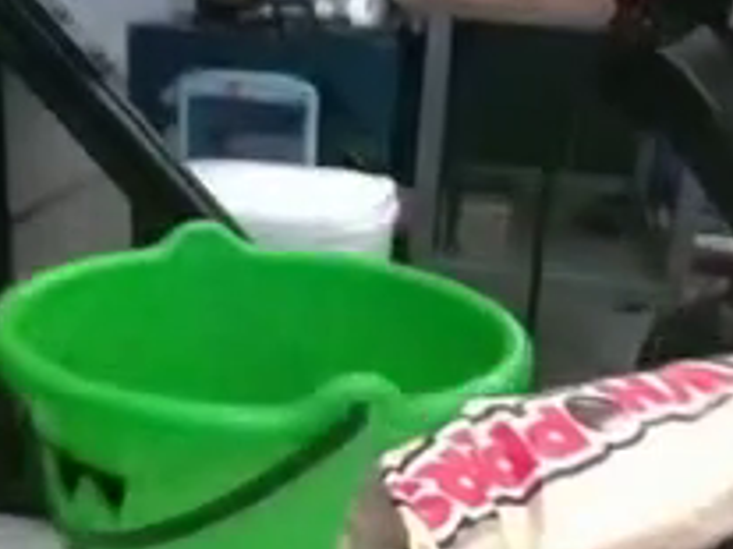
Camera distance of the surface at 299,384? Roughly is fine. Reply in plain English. The estimated depth of the surface at 299,384 from the camera is 0.4 m.
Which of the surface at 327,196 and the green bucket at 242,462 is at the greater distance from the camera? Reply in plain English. Of the surface at 327,196 and the green bucket at 242,462, the one sitting further away is the surface at 327,196.
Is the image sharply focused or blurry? The image is blurry, with little fine detail visible.
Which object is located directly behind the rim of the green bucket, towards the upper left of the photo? A white, rounded container-like object is behind the green bucket.
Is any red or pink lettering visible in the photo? Yes, it is.
